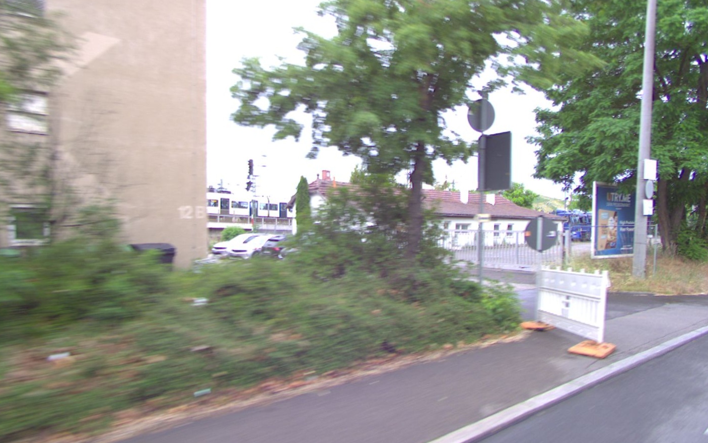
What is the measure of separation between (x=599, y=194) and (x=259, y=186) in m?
34.1

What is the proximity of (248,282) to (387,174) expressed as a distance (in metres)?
6.10

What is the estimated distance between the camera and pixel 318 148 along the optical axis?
9.39 metres

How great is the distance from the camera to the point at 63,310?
479 cm

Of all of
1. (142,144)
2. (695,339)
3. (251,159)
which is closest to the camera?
(695,339)

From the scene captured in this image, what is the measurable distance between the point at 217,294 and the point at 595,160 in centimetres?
1921

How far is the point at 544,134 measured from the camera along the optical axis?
2321 cm

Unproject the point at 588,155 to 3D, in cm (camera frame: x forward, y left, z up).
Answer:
(2153, -940, 254)

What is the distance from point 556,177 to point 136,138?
54.4 feet

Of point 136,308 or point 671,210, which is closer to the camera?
point 136,308

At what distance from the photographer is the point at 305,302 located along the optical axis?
242 inches

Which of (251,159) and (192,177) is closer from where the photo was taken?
(192,177)

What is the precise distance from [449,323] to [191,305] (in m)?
3.75

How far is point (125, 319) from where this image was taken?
15.9 feet

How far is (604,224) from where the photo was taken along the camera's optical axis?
1994cm

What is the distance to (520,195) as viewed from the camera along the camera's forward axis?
198ft

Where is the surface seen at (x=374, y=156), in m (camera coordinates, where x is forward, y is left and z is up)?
(9.02, -0.35, 1.10)

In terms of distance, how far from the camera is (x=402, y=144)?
8919 mm

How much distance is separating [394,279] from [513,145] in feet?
10.3

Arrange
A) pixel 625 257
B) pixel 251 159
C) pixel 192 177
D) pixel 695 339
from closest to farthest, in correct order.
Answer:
1. pixel 695 339
2. pixel 192 177
3. pixel 625 257
4. pixel 251 159

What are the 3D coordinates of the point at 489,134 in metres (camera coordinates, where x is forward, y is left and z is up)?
(9.58, -2.45, 1.52)

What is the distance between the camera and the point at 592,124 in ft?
61.7

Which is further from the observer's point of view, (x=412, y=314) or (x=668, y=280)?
(x=668, y=280)
